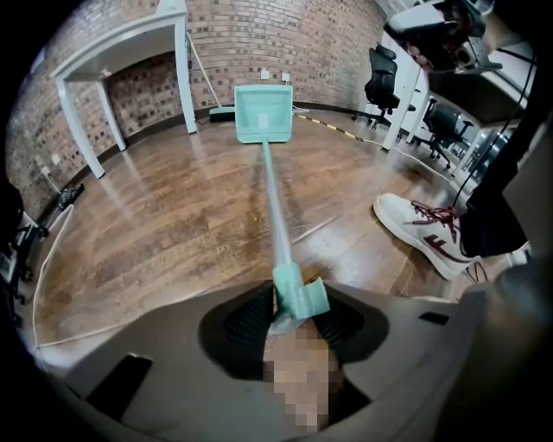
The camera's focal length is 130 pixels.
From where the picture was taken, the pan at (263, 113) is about 0.47 m away.
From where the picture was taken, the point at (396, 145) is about 0.80 m away.
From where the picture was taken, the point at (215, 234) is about 0.22 m away.
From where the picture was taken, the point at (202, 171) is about 0.36 m away.
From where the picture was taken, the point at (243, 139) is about 0.48 m away.
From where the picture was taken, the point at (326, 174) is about 0.37 m away.
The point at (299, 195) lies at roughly 0.30 m from the camera.
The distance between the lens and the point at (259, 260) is 0.20 m.
